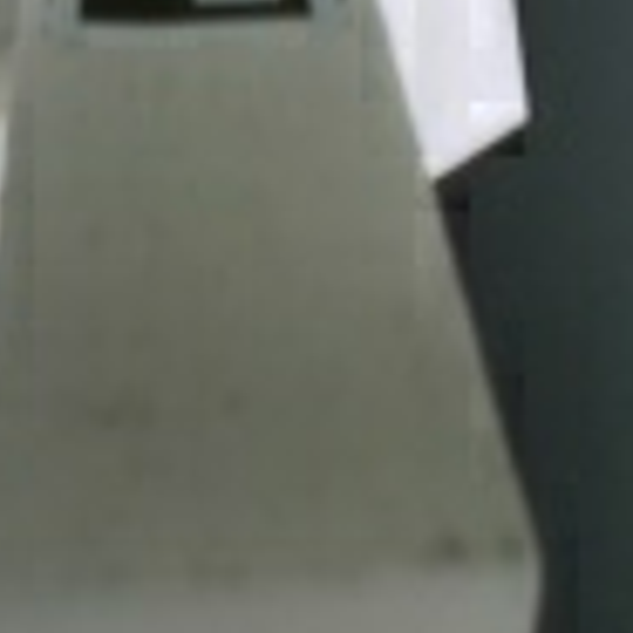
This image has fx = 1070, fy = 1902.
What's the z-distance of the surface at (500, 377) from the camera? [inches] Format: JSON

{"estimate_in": 9.0}

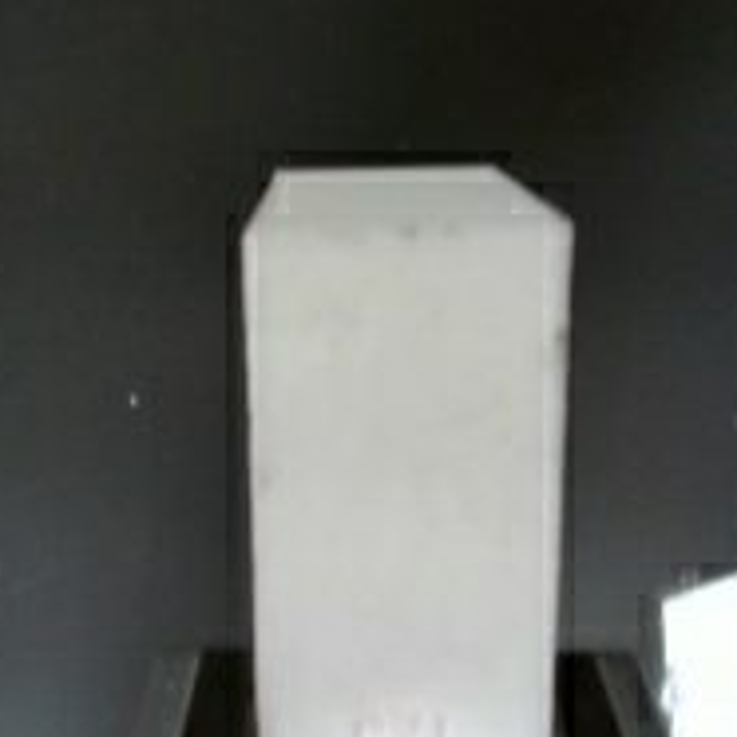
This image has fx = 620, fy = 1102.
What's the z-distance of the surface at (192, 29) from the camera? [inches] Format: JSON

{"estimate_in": 4.3}

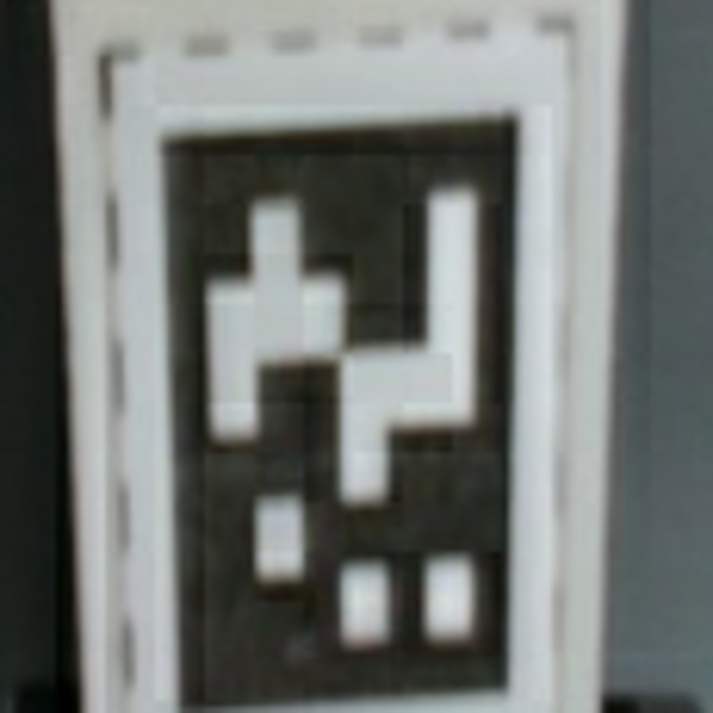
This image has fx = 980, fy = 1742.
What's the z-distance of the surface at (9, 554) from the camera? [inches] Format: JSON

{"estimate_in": 3.9}

